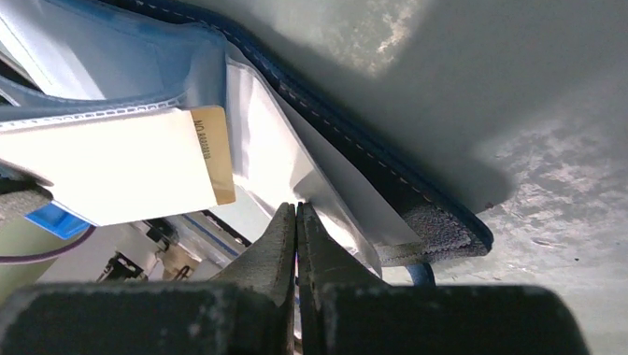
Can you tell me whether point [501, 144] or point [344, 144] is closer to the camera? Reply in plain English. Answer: Point [501, 144] is nearer the lens.
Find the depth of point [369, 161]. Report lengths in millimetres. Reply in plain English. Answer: It's roughly 92 millimetres from the lens.
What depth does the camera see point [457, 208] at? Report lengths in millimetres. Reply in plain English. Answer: Estimated at 92 millimetres.
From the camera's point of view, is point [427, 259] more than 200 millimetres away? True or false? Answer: false
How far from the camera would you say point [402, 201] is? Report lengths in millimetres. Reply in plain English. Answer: Around 96 millimetres.
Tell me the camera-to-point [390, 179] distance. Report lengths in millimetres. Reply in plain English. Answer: Estimated at 93 millimetres.
